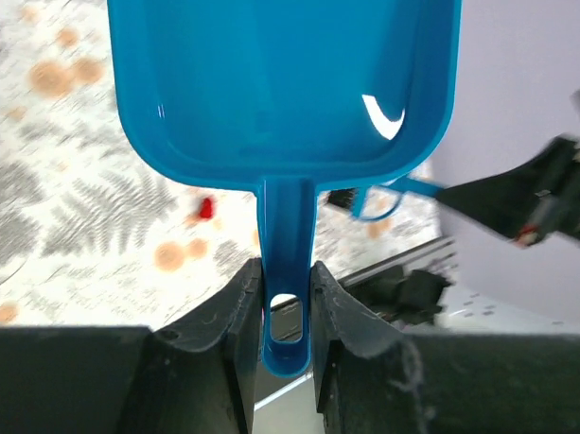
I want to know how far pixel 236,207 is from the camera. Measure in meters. I'd estimate 0.535 meters.
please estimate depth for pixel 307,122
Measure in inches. I'd say 5.7 inches.
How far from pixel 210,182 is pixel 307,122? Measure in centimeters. I get 4.6 centimeters.
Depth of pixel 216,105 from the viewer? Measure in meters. That's 0.143 meters.
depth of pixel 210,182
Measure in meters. 0.129 meters from the camera.
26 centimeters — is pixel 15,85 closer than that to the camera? No
